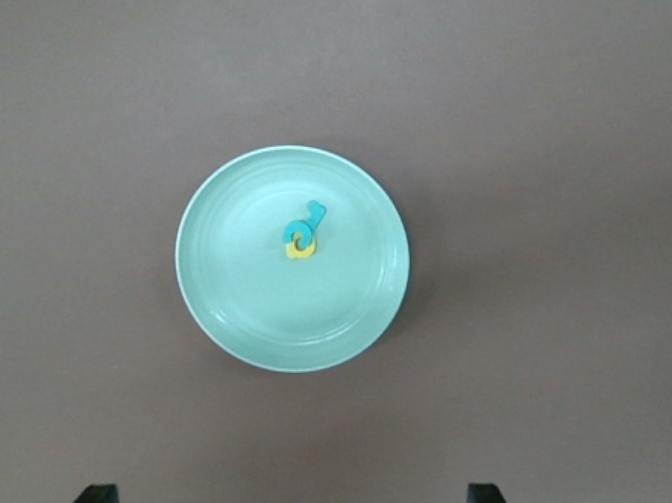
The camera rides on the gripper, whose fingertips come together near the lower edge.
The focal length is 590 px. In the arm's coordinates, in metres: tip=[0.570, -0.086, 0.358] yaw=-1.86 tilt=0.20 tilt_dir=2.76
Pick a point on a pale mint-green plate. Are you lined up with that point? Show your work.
Pale mint-green plate: at (302, 314)
Spot straight below the gripper: (327, 231)
Offset right in the picture ≈ -0.024 m
Offset up in the picture ≈ -0.074 m
Picture right, in the arm's axes = (cos(yaw), sin(yaw)) = (cos(-1.86), sin(-1.86)) = (-0.285, -0.958)
Picture up, in the arm's axes = (-sin(yaw), cos(yaw)) = (0.958, -0.285)
Move = offset right * picture right + offset up * picture up = -0.024 * (-0.285, -0.958) + (-0.074) * (0.958, -0.285) = (-0.064, 0.044) m
New position = tip + move = (0.570, -0.086) + (-0.064, 0.044) = (0.506, -0.042) m
Length of the move = sqrt((-0.064)^2 + 0.044^2) = 0.078 m
Lined up (within 0.02 m)? 0.078 >= 0.02, so no
